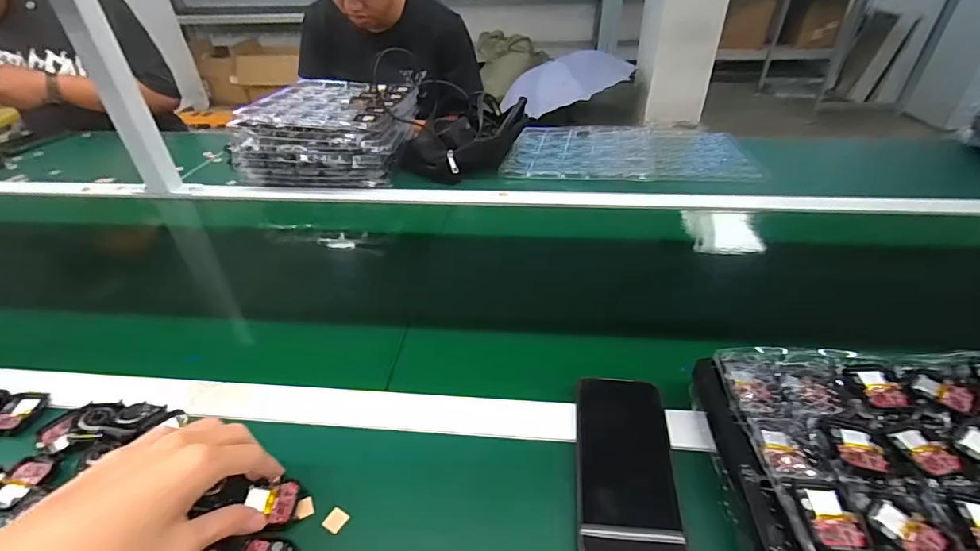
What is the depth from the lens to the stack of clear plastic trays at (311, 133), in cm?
90.8
